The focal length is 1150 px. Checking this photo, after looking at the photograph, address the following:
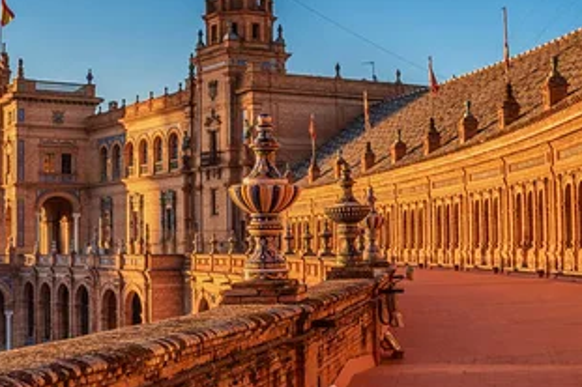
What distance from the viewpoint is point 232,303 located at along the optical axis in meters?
11.3

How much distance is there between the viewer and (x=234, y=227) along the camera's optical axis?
2756 inches

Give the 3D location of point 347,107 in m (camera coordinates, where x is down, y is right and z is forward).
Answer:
(-5.65, 3.67, 75.28)

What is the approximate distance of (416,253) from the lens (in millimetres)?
52212

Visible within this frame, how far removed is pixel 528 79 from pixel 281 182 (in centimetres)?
3680

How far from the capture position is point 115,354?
6275 millimetres

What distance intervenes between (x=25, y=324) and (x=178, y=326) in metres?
72.4

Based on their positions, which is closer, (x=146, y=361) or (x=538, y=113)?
(x=146, y=361)

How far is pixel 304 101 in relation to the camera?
72774mm

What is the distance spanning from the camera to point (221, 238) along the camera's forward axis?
70247 mm

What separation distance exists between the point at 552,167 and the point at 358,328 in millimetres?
22325

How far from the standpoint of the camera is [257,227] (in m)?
12.2

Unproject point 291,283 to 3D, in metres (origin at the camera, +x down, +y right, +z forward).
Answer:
(0.90, 0.00, 11.50)

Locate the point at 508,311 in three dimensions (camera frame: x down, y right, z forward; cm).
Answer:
(214, 394, 2111)

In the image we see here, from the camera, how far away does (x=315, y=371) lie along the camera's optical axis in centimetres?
1077

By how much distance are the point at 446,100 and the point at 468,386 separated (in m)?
47.3

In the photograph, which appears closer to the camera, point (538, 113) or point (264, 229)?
point (264, 229)

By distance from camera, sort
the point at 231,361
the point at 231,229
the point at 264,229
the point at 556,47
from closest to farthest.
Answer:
the point at 231,361 → the point at 264,229 → the point at 556,47 → the point at 231,229

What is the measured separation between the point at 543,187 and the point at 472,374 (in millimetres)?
24319

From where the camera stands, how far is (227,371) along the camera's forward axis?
8.21 m

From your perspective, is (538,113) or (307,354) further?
(538,113)

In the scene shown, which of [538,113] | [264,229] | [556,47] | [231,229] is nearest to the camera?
[264,229]

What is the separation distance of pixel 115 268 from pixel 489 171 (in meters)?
30.0
